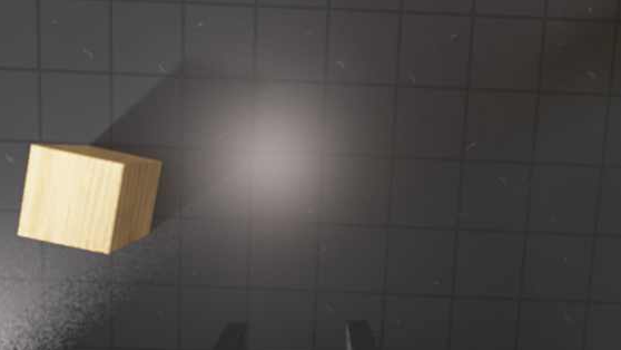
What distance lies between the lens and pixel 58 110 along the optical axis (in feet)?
0.876

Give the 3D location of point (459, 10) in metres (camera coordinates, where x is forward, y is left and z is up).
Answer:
(0.258, -0.103, 0.113)

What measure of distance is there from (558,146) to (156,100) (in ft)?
0.939

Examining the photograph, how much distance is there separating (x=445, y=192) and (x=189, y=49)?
0.678 ft

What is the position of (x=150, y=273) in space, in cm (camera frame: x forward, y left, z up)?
(27.3, 11.7, -7.2)

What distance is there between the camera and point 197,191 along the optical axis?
269 millimetres

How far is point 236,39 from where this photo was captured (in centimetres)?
26.2

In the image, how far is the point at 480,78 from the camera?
261mm

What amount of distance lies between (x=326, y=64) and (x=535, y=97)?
0.489 ft

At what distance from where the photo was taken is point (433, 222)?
10.53 inches

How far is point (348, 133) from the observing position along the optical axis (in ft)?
0.868

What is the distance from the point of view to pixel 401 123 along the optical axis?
0.263 meters

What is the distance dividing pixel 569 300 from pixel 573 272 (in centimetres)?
2.1

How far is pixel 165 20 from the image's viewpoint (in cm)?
26.2
